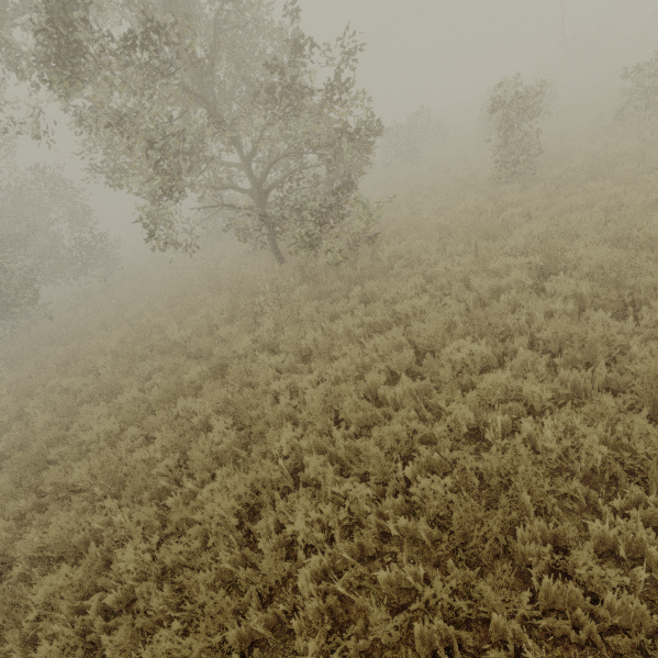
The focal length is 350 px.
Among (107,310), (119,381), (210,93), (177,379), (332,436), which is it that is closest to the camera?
(332,436)

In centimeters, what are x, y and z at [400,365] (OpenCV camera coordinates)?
(121, 60, 592)

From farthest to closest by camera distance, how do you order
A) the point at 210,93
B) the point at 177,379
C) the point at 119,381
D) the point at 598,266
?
the point at 210,93
the point at 119,381
the point at 177,379
the point at 598,266

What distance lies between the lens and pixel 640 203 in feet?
23.9

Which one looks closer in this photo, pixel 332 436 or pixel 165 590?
pixel 165 590

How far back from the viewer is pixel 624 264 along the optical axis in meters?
5.53

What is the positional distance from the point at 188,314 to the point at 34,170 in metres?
14.6

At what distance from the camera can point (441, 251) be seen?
9571 mm

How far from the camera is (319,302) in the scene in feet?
30.0

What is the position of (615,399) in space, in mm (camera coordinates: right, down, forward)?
(2981, 727, 3611)

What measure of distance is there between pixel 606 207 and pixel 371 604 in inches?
368

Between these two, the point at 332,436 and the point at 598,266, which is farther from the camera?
the point at 598,266

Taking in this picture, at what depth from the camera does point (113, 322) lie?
14129mm

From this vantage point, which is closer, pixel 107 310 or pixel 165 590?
pixel 165 590

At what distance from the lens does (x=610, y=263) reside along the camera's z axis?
5.65 meters

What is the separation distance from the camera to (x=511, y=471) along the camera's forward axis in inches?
140

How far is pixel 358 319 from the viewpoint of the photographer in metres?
7.17

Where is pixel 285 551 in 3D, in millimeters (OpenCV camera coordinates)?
(-469, 2393, 3825)

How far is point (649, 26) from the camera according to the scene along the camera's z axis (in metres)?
32.7

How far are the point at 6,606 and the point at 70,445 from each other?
3.20 metres

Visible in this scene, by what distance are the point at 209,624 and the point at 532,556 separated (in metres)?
3.10

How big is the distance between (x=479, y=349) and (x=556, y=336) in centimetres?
112
